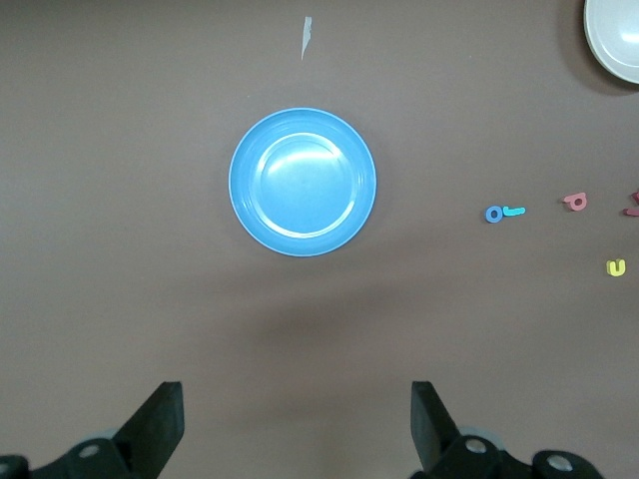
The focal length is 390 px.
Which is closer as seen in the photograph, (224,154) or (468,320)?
(224,154)

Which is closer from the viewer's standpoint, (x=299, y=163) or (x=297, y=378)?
(x=299, y=163)

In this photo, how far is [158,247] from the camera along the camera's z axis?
0.548 metres

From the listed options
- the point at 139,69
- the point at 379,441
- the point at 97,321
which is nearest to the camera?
the point at 139,69

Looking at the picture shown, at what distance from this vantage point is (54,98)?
510 mm

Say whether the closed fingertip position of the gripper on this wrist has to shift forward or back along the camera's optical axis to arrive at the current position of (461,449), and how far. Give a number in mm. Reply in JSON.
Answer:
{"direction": "back", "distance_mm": 61}

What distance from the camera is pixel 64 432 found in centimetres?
58.7

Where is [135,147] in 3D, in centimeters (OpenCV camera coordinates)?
(-25.5, -13.2, 52.4)

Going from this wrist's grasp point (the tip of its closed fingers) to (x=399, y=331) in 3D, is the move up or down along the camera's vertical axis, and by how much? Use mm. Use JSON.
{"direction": "down", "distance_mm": 70}

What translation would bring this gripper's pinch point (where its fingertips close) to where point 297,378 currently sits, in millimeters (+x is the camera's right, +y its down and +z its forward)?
(-29, 143, 424)

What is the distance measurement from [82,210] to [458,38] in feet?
1.863

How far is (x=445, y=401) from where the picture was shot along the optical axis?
604 mm

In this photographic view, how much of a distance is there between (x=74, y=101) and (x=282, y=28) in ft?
0.962

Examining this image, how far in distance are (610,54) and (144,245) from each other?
68.9 centimetres

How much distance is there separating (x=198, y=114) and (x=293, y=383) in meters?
0.413

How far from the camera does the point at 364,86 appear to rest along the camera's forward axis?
524mm

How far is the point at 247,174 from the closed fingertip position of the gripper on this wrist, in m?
0.401

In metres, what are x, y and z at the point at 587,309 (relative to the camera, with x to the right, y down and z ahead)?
(0.407, 0.101, 0.589)

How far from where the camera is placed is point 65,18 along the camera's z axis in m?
0.496

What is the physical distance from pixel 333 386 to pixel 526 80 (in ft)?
1.714

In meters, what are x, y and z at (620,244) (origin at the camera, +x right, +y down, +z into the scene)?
(0.447, 0.001, 0.575)

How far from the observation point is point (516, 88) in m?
0.532

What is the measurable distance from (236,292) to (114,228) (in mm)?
193

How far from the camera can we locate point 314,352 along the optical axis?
58.2 cm

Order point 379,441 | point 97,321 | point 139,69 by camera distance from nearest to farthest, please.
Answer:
point 139,69 → point 97,321 → point 379,441

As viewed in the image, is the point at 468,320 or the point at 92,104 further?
the point at 468,320

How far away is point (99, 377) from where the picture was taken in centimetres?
57.5
